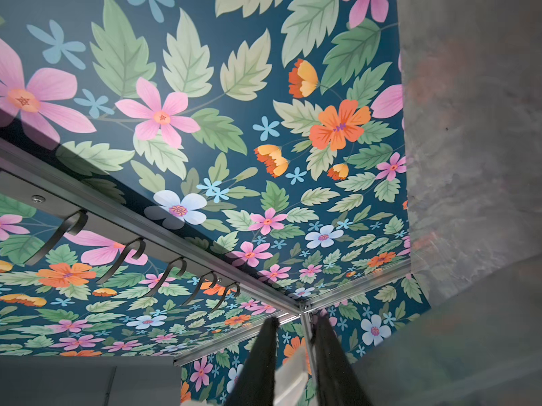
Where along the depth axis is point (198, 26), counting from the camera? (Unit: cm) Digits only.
18.9
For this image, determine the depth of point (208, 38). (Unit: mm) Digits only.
196
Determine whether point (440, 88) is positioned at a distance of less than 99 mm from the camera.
No.
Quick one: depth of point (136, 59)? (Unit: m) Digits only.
0.200
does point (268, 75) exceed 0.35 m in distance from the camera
No.
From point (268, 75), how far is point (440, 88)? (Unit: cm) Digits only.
15.3
